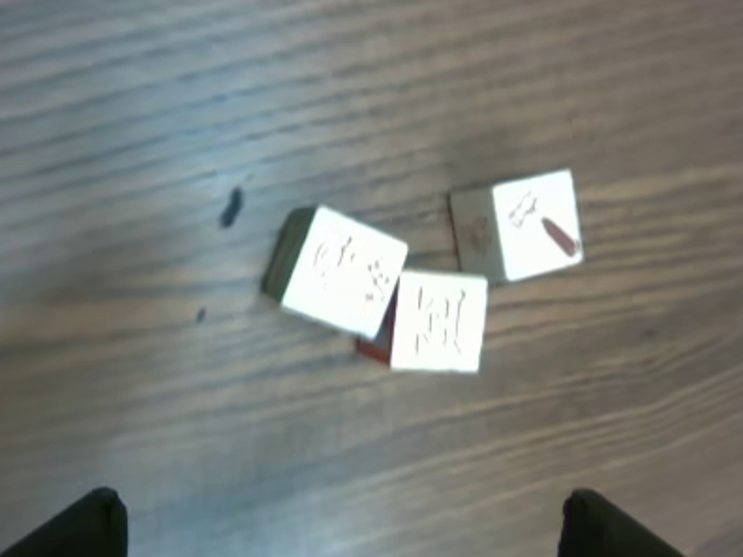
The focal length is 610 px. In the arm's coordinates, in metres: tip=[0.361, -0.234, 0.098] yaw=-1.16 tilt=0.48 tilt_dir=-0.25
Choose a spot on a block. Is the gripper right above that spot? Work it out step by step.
Block: pixel (516, 229)
Spot straight below the gripper: (229, 384)
Error right in the image: about 0.084 m
Error up in the image: about 0.051 m
Image right, in the arm's axes = (cos(yaw), sin(yaw)) = (cos(-1.16), sin(-1.16)) = (0.399, -0.917)
Image up, in the arm's axes = (-sin(yaw), cos(yaw)) = (0.917, 0.399)
Move = error right * image right + error up * image up = 0.084 * (0.399, -0.917) + 0.051 * (0.917, 0.399) = (0.080, -0.057) m
Target = tip + move = (0.361, -0.234) + (0.080, -0.057) = (0.441, -0.291) m
Distance to move = sqrt(0.080^2 + (-0.057)^2) = 0.098 m
Lined up (within 0.02 m)? 0.098 >= 0.02, so no
